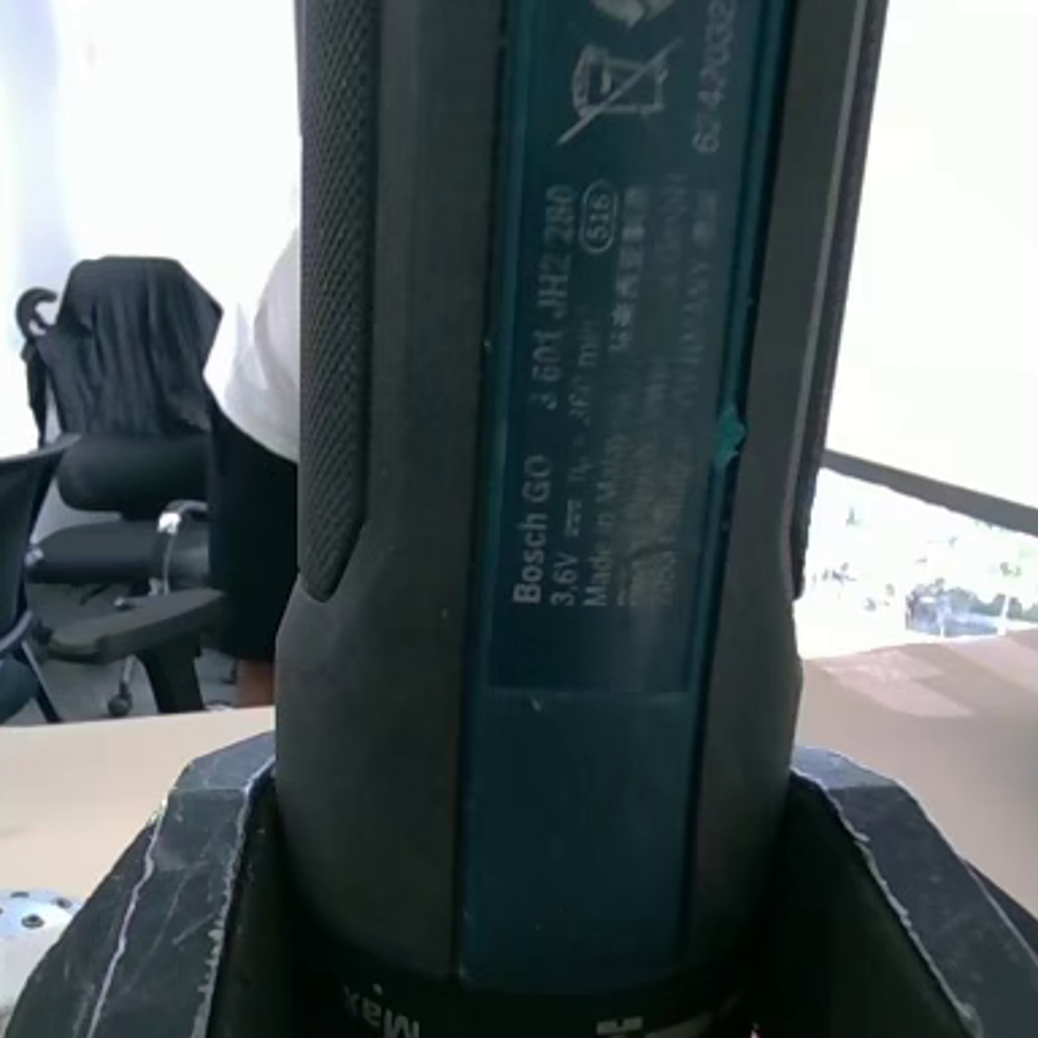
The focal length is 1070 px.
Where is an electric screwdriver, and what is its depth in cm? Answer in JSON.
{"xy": [579, 204], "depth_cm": 5.7}
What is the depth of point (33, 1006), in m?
0.061
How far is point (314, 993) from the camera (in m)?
0.077
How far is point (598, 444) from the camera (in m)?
0.060
